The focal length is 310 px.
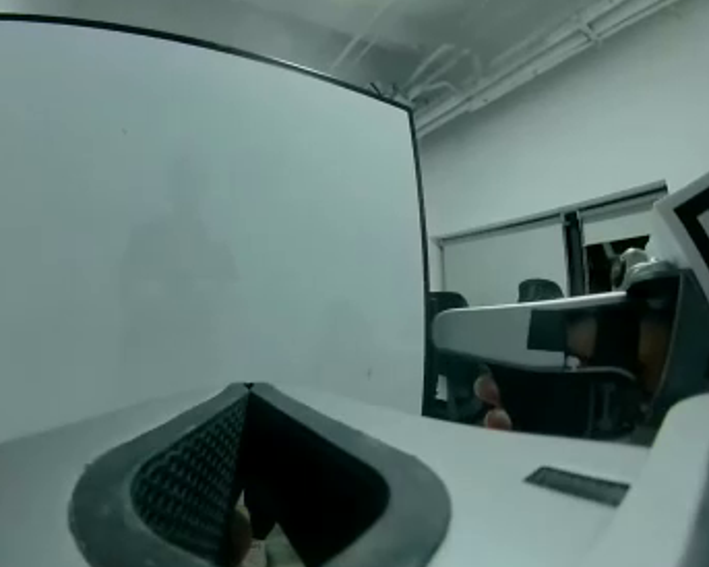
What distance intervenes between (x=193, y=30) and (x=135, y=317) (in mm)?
2828

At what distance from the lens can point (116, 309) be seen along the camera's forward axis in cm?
38.2

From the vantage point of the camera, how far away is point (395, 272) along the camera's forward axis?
2.348 ft

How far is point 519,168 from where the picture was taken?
260.1 centimetres

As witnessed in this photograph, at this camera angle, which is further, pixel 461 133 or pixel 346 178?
pixel 461 133

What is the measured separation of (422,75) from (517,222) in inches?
63.12

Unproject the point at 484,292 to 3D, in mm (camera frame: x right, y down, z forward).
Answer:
(1143, 97, 2832)

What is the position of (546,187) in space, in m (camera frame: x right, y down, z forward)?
(1.595, -0.710, 2.437)

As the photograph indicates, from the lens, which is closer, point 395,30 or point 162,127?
point 162,127

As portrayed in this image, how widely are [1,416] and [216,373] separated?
35.7cm

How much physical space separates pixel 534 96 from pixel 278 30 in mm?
2311

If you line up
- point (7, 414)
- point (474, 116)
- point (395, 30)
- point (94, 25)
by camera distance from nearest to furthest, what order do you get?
point (7, 414) → point (94, 25) → point (395, 30) → point (474, 116)

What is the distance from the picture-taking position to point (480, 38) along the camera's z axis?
225.3cm

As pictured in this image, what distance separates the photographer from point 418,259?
762 mm

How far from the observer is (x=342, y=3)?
190.5cm

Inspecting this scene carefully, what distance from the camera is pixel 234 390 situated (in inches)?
3.99

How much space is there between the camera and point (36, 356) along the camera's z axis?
12.02 inches

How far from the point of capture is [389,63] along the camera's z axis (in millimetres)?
2561

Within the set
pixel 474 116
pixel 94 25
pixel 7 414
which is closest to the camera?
pixel 7 414

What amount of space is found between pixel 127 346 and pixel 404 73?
3227 mm

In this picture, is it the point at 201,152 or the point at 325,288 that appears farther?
the point at 325,288

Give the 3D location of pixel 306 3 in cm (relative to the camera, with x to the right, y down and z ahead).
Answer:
(-22.8, -219.3, 187.4)

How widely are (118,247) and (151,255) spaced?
5.4 centimetres
